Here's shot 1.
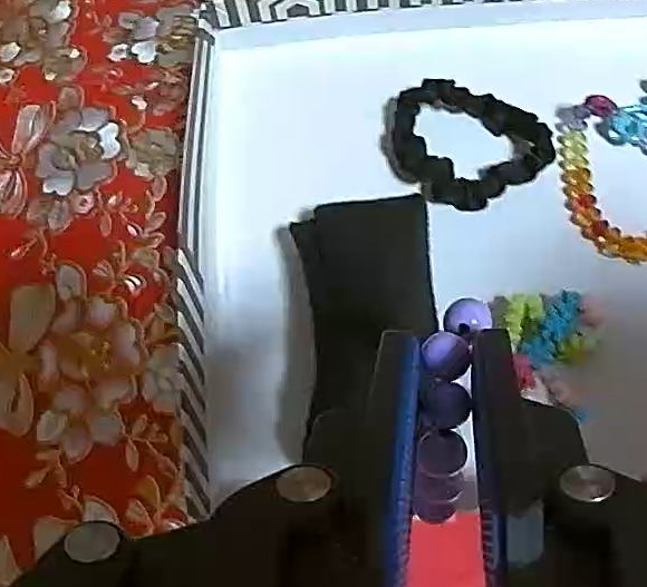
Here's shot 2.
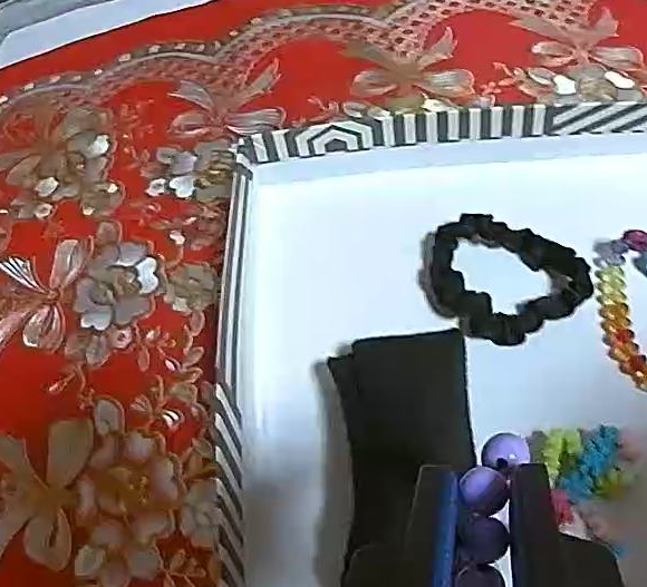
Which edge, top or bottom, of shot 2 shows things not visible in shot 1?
Top
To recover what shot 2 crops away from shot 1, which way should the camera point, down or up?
Down
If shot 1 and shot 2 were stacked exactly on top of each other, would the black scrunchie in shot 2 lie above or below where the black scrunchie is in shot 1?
Below
